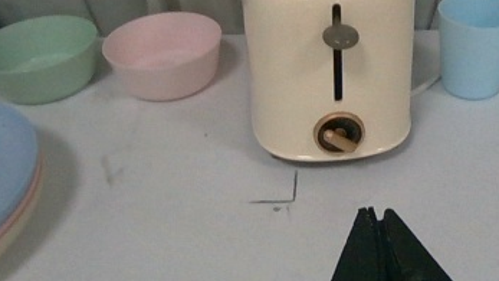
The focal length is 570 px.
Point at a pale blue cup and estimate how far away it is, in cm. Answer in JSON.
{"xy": [468, 59], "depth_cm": 52.0}
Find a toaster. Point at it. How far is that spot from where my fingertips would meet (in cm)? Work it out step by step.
Where the fingertips would meet: at (351, 221), depth ≈ 10.0 cm
Toaster: at (330, 23), depth ≈ 39.6 cm
Forward = object depth - fingertip depth = 39.6 - 10.0 = 29.6 cm
Right of the fingertips ≈ 0.8 cm
Down from the fingertips ≈ -7.0 cm
Straight-line distance = √(forward² + right² + down²) = √(29.6² + 0.8² + (-7.0)²) = 30.4 cm
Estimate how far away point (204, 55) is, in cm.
54.7
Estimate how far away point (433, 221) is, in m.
0.42
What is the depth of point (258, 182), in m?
0.46
